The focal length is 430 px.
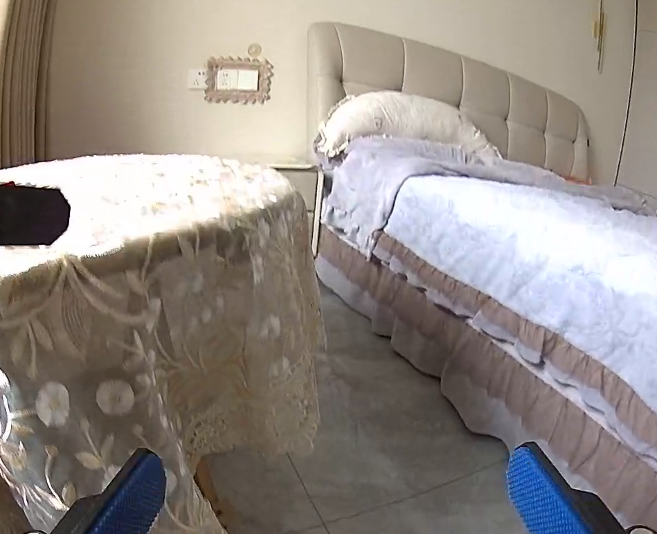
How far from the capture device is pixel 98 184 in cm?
44.6

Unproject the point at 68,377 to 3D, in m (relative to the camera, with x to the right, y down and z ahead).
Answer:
(-0.148, 0.056, 0.203)

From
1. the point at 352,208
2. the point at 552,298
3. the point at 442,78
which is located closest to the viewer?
the point at 552,298

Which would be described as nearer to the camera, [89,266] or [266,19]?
[89,266]

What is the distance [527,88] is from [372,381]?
198.5 centimetres

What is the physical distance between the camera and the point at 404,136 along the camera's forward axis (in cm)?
163.5

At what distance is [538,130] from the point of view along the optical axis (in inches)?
85.89

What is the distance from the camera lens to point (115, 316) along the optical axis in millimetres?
222

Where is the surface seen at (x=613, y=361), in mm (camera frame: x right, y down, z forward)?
(458, 133, 560)

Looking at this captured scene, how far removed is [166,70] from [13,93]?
666 mm

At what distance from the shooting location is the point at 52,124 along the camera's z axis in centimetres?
136.2

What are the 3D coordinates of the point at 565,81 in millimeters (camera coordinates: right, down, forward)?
(1496, -1265, 2263)

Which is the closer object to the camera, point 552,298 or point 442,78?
point 552,298

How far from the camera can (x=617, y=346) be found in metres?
0.558

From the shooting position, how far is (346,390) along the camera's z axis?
1009 millimetres

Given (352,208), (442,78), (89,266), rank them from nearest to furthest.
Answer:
1. (89,266)
2. (352,208)
3. (442,78)

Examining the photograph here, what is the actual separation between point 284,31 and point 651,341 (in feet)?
5.612

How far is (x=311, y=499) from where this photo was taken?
0.682 meters

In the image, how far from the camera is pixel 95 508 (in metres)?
0.070

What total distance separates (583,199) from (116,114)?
6.001ft

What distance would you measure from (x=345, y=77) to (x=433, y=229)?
0.981 metres

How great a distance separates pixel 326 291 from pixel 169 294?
132.0 centimetres

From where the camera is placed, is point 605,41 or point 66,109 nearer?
point 66,109
